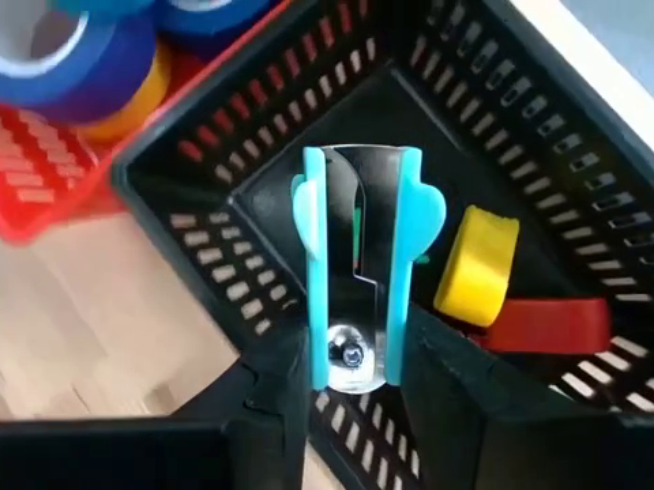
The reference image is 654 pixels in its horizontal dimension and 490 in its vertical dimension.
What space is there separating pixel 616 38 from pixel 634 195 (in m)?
0.087

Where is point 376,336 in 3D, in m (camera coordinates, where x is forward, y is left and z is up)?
(0.095, -0.011, -0.020)

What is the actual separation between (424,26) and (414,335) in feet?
0.346

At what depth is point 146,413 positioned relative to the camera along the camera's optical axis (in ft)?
0.589

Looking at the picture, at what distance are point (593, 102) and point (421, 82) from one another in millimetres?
66

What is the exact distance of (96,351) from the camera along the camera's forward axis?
0.183 meters

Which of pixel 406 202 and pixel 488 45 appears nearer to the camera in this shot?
pixel 406 202

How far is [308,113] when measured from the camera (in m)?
0.161

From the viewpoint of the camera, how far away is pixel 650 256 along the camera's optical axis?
126 mm

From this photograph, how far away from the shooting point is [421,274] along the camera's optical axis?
16.5 cm

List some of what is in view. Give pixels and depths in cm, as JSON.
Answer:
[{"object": "black basket", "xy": [581, 164], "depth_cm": 12.6}, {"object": "light-blue stapler remover", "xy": [316, 259], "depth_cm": 8.7}]

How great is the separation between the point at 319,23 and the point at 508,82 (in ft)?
0.189

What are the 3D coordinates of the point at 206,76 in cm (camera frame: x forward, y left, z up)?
(12.1, 3.4, 4.7)

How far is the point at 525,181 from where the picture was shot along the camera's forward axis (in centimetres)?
15.2

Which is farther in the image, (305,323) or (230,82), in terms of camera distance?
(230,82)

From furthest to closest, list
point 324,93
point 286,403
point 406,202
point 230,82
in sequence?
point 324,93, point 230,82, point 406,202, point 286,403

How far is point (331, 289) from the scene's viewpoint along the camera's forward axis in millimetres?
93

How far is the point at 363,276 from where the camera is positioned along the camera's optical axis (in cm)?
9.2
